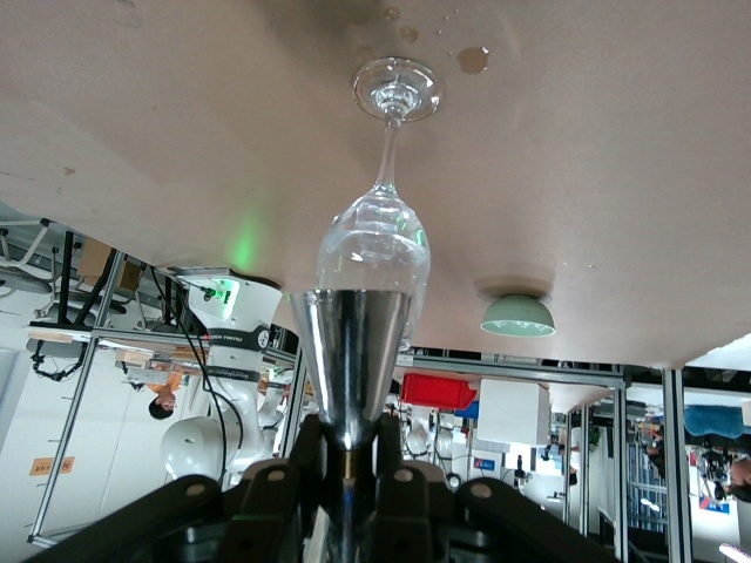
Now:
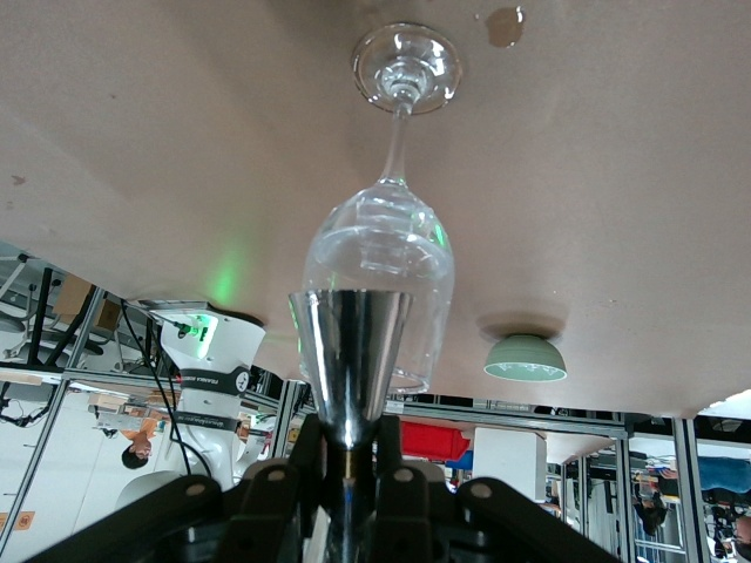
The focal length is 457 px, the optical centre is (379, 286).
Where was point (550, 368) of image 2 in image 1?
[540, 325]
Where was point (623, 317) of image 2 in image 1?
[603, 280]
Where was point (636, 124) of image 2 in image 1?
[589, 129]
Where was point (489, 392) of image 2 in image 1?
[490, 346]
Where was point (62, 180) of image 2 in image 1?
[106, 170]
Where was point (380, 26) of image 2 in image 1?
[373, 60]
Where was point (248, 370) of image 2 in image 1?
[268, 328]
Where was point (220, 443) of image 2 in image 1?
[246, 393]
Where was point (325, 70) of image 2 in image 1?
[330, 90]
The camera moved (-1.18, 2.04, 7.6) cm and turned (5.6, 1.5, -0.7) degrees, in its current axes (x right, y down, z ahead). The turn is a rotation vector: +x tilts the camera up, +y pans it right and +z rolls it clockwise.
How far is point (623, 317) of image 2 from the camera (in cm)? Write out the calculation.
Same point in image 1: (603, 280)
Lens distortion: small
With the camera's turn undone = (603, 280) rotated by (-5.6, -1.5, 0.7) degrees = (589, 327)
Parallax in x = 589 − 623 = -34 px
Pixels from centre = 589 − 379 = 210 px
Depth = (focal length × move right − pixels from centre × move ahead) / parallax = (457 × (-1.18) − 210 × 7.6) / (-34) = (-539.26 − 1596) / (-34) = -2135.26 / (-34) = 62.8 cm
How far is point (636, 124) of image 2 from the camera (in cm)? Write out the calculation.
Same point in image 1: (589, 129)
Lens distortion: small
With the camera's turn undone = (589, 129) rotated by (-5.6, -1.5, 0.7) degrees = (571, 181)
Parallax in x = 571 − 636 = -65 px
Pixels from centre = 571 − 379 = 192 px
Depth = (focal length × move right − pixels from centre × move ahead) / parallax = (457 × (-1.18) − 192 × 7.6) / (-65) = (-539.26 − 1459.2) / (-65) = -1998.46 / (-65) = 30.7 cm
